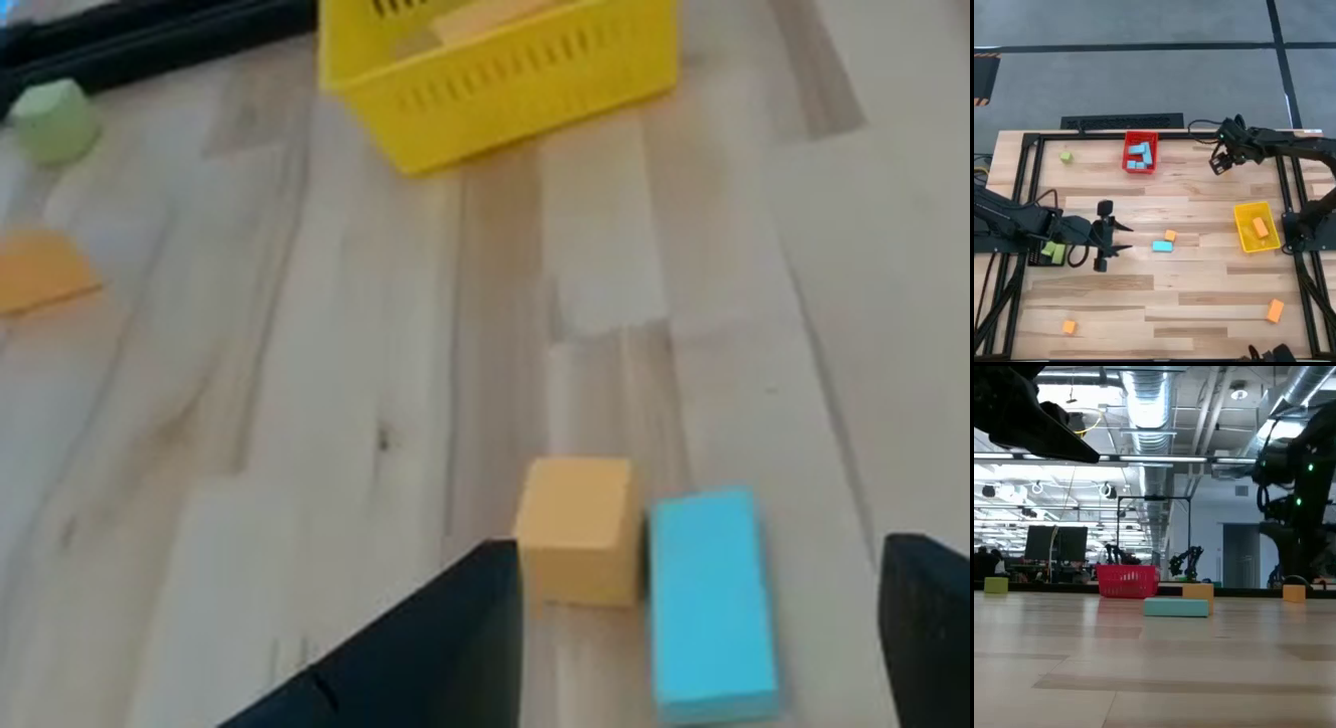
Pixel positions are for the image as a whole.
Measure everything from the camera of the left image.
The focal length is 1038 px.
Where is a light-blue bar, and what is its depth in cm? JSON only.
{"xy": [713, 604], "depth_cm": 26.2}
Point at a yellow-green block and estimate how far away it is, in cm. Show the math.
Position in the image: (51, 123)
Endpoints: (15, 141), (94, 105)
Size in pixels = √((94 - 15)² + (141 - 105)²) = 87 px
True size ≈ 4.3 cm
Distance = focal length × true size / size in pixels = 1038 × 4.3 / 87 = 51.3 cm
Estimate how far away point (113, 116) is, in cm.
57.0
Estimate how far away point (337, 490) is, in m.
0.342
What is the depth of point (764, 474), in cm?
30.3
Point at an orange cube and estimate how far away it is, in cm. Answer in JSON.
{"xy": [578, 525], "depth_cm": 27.1}
